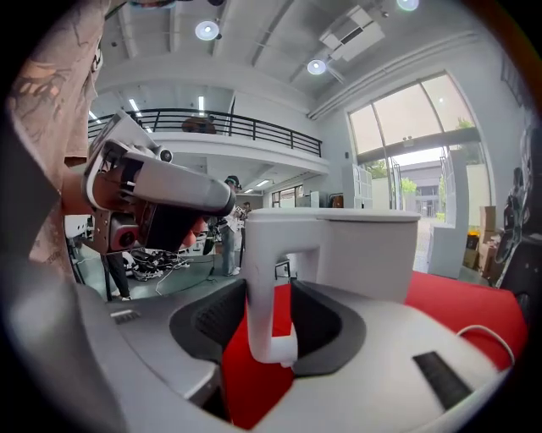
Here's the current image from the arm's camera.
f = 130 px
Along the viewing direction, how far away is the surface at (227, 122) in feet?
8.6
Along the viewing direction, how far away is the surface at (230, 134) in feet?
8.9
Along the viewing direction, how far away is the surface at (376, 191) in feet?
8.6
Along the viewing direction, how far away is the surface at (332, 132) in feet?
10.4
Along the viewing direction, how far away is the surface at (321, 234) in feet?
0.3
